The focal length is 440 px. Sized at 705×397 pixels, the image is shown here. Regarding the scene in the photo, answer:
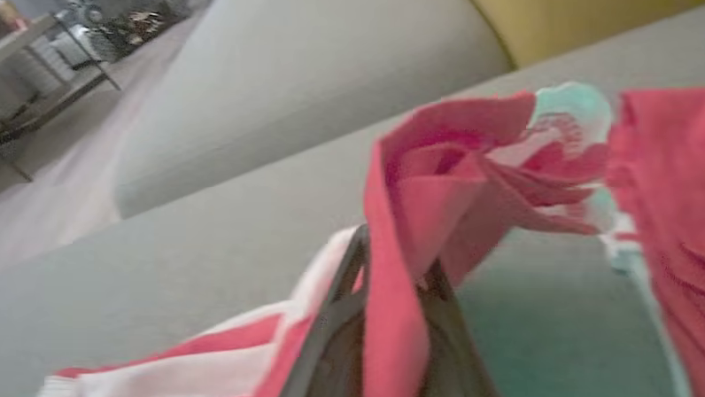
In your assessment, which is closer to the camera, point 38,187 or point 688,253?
point 688,253

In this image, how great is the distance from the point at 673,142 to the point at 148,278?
326mm

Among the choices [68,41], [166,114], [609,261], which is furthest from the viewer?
[68,41]

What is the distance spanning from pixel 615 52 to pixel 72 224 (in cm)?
156.5

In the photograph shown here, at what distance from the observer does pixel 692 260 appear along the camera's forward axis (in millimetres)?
139

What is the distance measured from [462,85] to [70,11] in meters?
3.545

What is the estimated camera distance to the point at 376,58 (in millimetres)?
513

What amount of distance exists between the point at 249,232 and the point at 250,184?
0.072m

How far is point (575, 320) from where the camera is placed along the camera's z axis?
16.5 centimetres

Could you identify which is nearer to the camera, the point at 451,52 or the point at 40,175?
the point at 451,52

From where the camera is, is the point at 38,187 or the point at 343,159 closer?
the point at 343,159

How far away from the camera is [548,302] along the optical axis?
0.573 feet

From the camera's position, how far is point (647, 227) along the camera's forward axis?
0.155 m

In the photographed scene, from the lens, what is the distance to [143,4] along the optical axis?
121.49 inches

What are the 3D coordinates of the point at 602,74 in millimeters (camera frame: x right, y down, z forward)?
(168, -83, 281)

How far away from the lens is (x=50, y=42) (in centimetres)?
317.0

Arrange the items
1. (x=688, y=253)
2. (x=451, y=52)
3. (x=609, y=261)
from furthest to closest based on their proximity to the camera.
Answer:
(x=451, y=52)
(x=609, y=261)
(x=688, y=253)

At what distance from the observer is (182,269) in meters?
0.312

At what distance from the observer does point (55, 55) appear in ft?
10.335

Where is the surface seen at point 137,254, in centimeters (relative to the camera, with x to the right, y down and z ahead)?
(-17.1, 4.5, 36.0)

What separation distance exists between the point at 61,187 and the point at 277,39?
1.471 m

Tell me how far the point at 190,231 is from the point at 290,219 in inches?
3.87

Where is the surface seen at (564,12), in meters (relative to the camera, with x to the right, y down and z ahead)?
(0.207, -0.182, 0.411)
